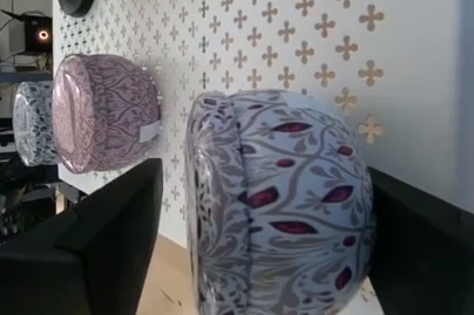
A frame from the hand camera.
> The gripper should point straight at the patterned pot at pixel (106, 97). How far must it move in each in-plane direction? Measure in inches.
left by 2.5 inches, then up by 0.0 inches
> Along the approach vector, what's the offset from the TCP to the patterned pot at pixel (106, 97)? Measure in inches.
roughly 2.8 inches
